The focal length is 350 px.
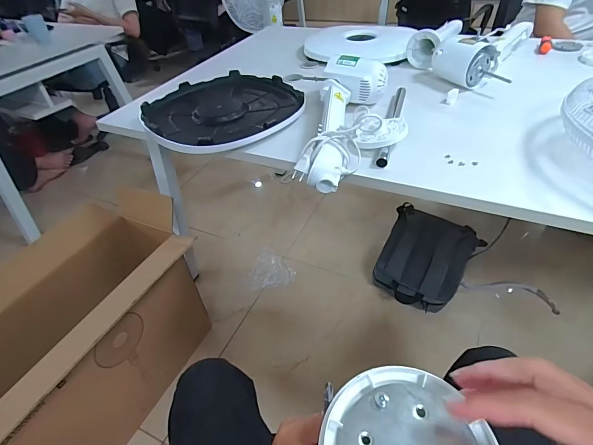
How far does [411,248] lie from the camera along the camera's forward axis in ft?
4.315

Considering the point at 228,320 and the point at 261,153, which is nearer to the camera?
the point at 261,153

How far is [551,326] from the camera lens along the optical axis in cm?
130.1

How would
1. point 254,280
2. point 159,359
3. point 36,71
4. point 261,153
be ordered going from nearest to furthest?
point 261,153, point 159,359, point 254,280, point 36,71

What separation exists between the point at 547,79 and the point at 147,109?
1163 mm

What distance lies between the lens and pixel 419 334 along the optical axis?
1267mm

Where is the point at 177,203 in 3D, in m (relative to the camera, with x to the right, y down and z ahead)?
(-0.464, -0.075, 1.369)

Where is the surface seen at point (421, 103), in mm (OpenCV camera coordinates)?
(329, -314, 927)

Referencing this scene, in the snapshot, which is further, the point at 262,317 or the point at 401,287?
the point at 262,317

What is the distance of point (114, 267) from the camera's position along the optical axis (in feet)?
3.666

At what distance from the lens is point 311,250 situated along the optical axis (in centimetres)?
167.0

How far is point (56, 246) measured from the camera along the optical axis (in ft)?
3.434

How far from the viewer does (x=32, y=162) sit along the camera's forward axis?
7.380ft

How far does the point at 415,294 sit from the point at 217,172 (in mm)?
1355

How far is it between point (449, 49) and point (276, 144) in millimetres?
553

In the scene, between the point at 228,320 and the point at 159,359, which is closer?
the point at 159,359

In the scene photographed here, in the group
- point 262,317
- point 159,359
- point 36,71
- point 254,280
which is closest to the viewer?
point 159,359

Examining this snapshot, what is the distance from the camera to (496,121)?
2.734ft

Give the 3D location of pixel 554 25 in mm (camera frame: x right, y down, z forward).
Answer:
(1002, -763, 1366)

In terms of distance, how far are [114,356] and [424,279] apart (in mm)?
999

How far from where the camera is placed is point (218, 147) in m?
0.826

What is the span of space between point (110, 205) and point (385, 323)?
41.33 inches

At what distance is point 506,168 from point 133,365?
1.071 m
